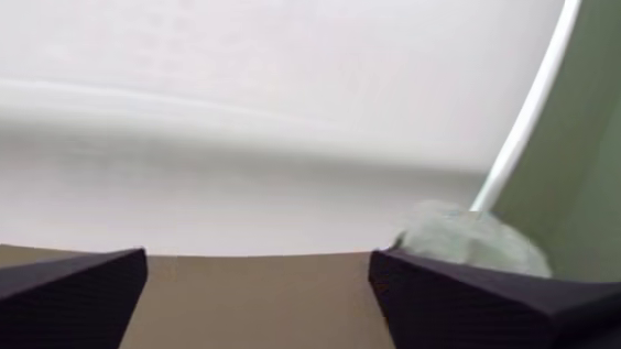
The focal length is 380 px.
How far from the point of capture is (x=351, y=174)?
28.78 inches

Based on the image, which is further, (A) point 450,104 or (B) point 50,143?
(A) point 450,104

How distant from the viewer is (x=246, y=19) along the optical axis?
47.2 centimetres

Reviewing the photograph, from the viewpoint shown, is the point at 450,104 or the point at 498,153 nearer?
the point at 450,104

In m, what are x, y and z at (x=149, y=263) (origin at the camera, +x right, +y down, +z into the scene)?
(-0.220, 0.126, 0.482)

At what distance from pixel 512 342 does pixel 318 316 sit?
1.629 ft

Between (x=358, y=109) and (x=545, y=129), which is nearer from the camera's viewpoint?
(x=358, y=109)

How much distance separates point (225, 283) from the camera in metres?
0.511

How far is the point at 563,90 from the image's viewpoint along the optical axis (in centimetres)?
93.5

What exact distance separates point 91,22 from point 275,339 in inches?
18.12

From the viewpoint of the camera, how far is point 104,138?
0.462m

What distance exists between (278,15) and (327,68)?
0.123 metres

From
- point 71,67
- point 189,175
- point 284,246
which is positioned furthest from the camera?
point 284,246

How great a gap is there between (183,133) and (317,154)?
0.242m

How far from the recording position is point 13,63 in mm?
346

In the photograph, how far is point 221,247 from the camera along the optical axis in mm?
672

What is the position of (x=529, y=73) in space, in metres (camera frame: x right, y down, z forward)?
(0.599, -0.262, 0.878)

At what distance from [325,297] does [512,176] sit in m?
0.768

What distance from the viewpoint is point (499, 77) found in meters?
0.814

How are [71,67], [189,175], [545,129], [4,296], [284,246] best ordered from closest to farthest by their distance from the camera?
[4,296] < [71,67] < [189,175] < [284,246] < [545,129]

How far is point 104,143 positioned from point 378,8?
46.1 cm

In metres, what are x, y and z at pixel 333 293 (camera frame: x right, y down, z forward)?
(0.039, 0.186, 0.577)

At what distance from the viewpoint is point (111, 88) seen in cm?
43.4
